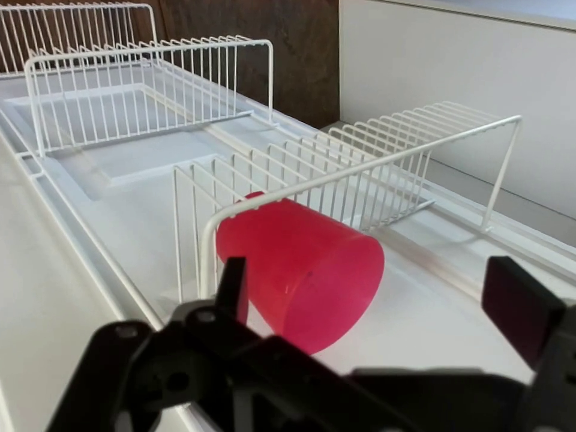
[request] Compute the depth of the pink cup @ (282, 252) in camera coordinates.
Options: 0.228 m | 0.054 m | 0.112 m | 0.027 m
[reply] 0.228 m
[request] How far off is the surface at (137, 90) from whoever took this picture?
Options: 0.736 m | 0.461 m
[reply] 0.736 m
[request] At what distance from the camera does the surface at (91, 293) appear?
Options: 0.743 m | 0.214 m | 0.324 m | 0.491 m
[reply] 0.324 m
